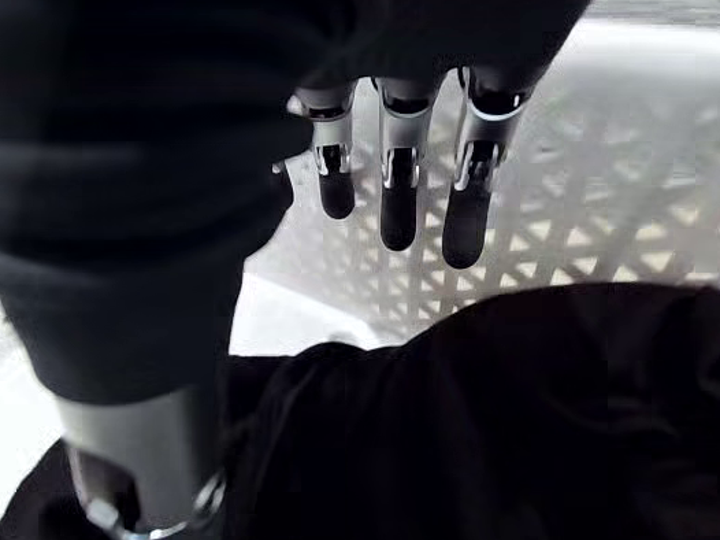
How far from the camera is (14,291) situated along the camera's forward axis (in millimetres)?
52

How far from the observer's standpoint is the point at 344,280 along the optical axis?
26.5 cm

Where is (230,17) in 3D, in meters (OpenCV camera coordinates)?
(-0.014, -0.028, 0.047)

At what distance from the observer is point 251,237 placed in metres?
0.065

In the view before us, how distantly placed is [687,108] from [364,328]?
19.1cm

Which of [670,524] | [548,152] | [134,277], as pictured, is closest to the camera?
[134,277]

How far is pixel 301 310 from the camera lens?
29.5cm

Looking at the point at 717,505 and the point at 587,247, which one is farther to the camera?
the point at 587,247

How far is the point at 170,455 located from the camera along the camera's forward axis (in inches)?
2.94

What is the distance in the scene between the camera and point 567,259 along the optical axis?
7.22 inches

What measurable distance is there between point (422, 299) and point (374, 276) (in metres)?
0.030

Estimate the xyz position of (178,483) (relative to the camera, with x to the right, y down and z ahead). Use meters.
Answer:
(-0.034, 0.040, 0.079)

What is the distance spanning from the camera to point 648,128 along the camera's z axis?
5.57 inches

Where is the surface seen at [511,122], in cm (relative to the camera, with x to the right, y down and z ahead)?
(3.8, -3.7, 11.3)

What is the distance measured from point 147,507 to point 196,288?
0.048 m

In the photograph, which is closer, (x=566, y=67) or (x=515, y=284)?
(x=566, y=67)

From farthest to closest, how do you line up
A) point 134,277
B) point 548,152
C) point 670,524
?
point 548,152, point 670,524, point 134,277

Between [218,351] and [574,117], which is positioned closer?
[218,351]

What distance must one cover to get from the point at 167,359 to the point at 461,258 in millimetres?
108

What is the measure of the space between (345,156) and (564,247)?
9.5 centimetres

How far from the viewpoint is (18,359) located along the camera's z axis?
28.4 centimetres

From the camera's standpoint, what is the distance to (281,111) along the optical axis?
0.199ft

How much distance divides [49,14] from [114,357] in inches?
1.72
